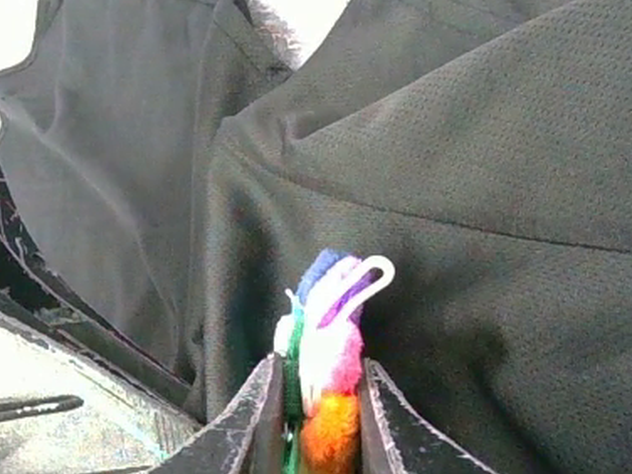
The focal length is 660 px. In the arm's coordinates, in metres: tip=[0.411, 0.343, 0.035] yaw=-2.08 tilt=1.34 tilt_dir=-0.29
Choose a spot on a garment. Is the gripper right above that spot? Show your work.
Garment: pixel (605, 168)
Going straight down, the gripper lands at: (323, 376)
Offset right in the picture ≈ 0.063 m
Offset up in the picture ≈ 0.034 m
Picture right, in the arm's axes = (cos(yaw), sin(yaw)) = (cos(-2.08), sin(-2.08)) = (-0.487, -0.873)
Picture up, in the arm's axes = (-sin(yaw), cos(yaw)) = (0.873, -0.487)
Move = offset right · picture right + offset up · picture up = 0.063 · (-0.487, -0.873) + 0.034 · (0.873, -0.487) = (-0.001, -0.072) m
Target = tip + move = (0.411, 0.343) + (-0.001, -0.072) = (0.410, 0.271) m
Distance to move = √((-0.001)² + (-0.072)²) = 0.072 m
Lined up (within 0.02 m)? 0.072 ≥ 0.02, so no
